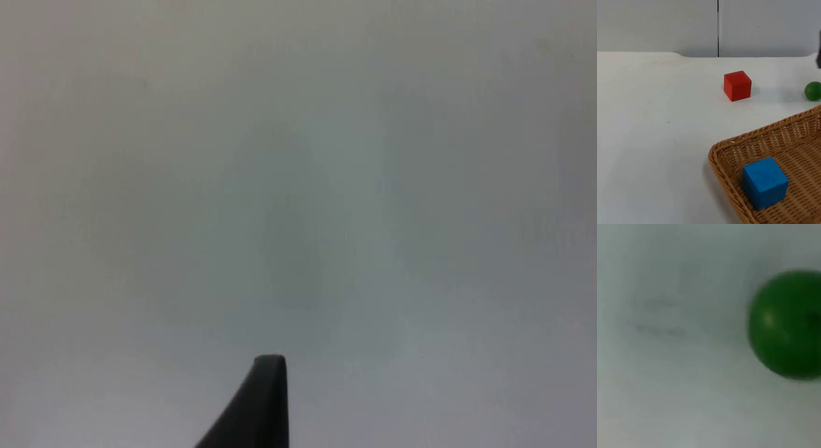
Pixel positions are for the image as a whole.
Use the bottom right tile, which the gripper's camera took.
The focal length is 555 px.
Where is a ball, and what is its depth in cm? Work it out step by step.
Pixel: (804, 323)
Edges: (804, 271), (804, 379)
Apparent span = 379 - 271 = 108 px
True span ≈ 4.4 cm
Distance from the camera = focal length · true span / apparent span = 555 · 4.4 / 108 = 22.6 cm
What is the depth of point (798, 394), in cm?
24.7
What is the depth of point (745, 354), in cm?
25.0
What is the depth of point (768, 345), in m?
0.217
